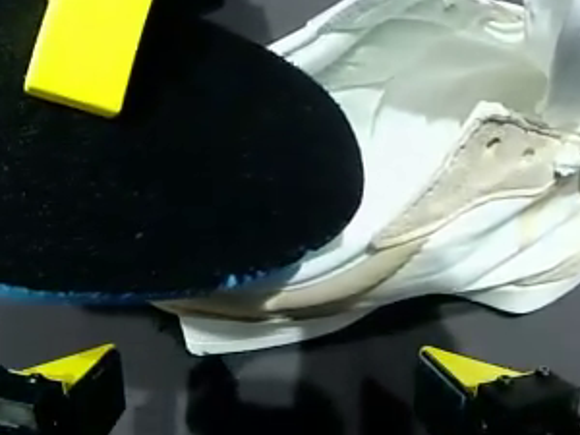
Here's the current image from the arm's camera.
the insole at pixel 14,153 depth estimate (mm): 57
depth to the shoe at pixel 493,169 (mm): 92
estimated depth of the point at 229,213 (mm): 82
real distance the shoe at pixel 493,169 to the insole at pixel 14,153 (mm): 103
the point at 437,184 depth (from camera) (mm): 90
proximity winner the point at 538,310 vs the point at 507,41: point at 507,41
